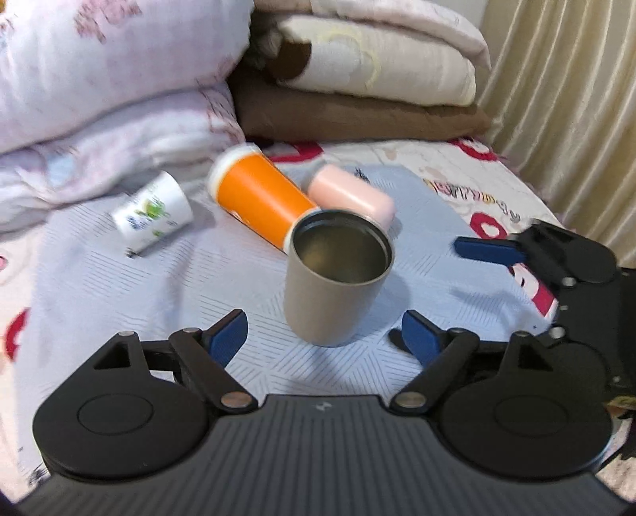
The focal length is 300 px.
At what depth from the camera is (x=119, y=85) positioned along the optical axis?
253mm

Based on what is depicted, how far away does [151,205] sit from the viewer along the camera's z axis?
0.271 m

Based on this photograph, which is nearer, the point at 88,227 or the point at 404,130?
the point at 88,227

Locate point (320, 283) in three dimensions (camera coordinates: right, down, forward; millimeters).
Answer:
(-1, 24, 188)

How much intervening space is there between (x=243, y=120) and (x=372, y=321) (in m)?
0.380

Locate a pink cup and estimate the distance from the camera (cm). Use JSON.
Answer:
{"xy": [349, 197], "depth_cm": 34.1}

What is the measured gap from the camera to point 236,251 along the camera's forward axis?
31.9cm

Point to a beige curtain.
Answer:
(564, 99)

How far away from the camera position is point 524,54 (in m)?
0.746

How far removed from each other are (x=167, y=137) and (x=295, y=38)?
0.838 ft

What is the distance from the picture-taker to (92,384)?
0.176 feet

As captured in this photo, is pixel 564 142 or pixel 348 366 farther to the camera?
pixel 564 142

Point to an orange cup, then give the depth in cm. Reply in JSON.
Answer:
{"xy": [258, 198], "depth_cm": 30.3}

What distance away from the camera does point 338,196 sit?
34.4cm

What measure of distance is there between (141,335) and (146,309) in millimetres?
29

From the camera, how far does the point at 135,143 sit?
307 mm

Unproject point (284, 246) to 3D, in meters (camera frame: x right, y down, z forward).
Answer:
(-0.037, 0.001, 0.299)

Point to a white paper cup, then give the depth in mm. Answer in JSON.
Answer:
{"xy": [152, 212], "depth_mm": 271}

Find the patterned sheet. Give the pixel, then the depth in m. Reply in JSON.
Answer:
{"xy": [119, 302], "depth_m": 0.243}

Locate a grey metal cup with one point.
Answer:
[334,278]

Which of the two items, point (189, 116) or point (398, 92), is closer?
point (189, 116)

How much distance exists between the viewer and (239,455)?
0.142ft

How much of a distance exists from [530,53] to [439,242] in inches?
39.29
